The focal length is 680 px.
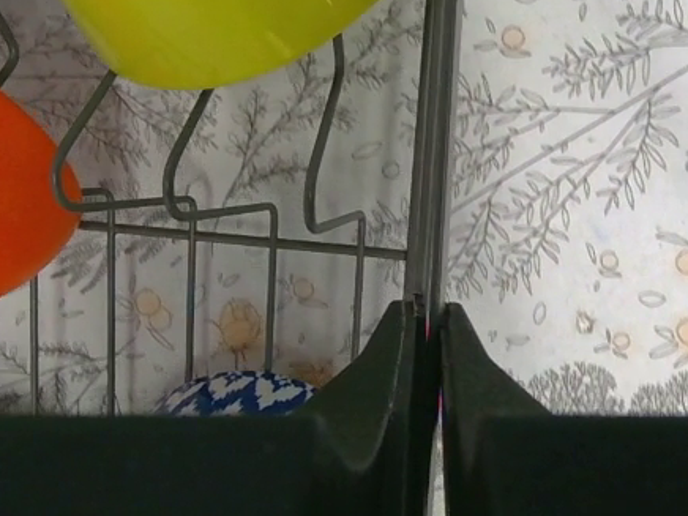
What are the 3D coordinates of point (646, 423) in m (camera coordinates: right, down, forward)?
(0.015, 0.008, 0.033)

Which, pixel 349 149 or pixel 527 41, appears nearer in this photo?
pixel 527 41

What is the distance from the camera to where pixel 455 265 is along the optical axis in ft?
0.788

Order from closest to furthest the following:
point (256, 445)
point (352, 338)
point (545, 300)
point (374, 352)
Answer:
point (256, 445)
point (374, 352)
point (545, 300)
point (352, 338)

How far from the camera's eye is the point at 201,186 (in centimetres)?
26.4

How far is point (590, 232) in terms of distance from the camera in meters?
0.224

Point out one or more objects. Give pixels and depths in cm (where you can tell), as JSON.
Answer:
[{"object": "blue-and-white bowl", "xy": [234, 393], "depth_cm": 22.8}, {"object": "wire", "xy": [428, 319]}]

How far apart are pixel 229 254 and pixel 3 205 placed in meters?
0.080

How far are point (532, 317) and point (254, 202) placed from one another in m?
0.110

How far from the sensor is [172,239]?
0.887 ft

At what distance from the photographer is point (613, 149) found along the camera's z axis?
21.8 cm

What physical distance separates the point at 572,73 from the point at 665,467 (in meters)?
0.210

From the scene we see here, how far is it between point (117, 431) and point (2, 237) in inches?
7.62

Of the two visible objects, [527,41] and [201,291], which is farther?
[201,291]

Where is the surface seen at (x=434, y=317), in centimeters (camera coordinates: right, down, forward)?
(1.8, 1.2, 13.1)

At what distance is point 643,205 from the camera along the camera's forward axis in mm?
218

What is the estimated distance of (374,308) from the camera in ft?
0.823

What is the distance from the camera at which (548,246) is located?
0.229 metres
